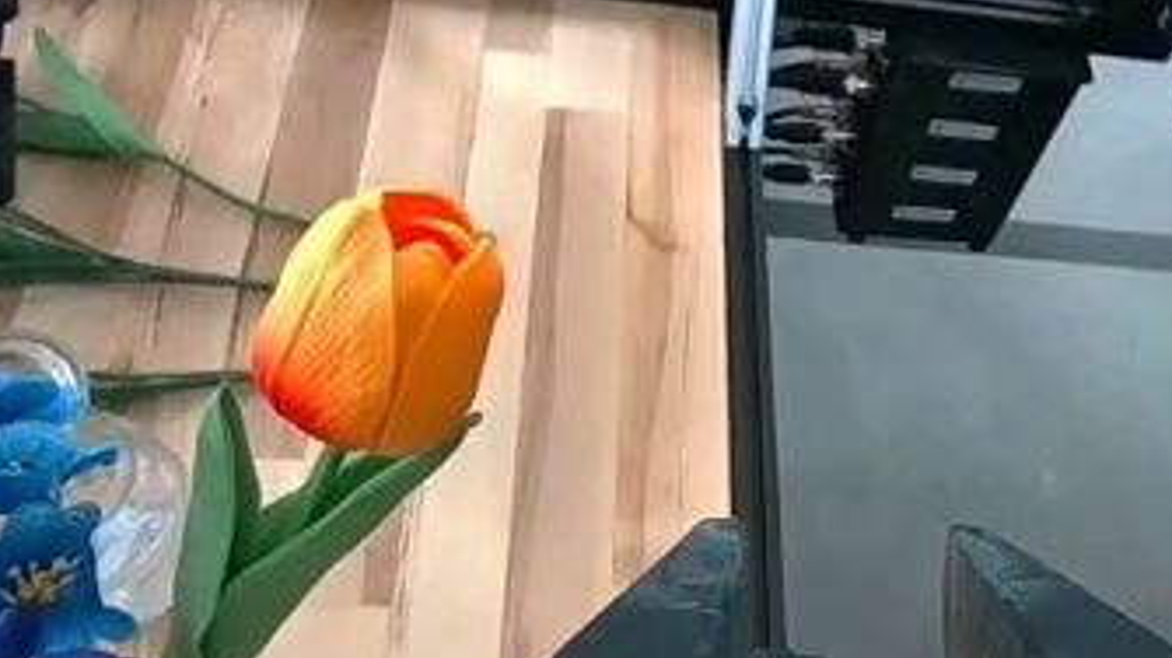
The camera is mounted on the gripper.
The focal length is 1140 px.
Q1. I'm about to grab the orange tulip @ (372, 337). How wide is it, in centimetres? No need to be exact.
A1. Maybe 3 cm.

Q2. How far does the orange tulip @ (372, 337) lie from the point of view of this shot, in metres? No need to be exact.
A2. The depth is 0.16 m.

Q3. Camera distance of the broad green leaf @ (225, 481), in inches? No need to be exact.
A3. It's about 8 in away.

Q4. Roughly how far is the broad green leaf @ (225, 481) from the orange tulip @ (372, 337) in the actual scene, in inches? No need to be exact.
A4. Approximately 2 in.

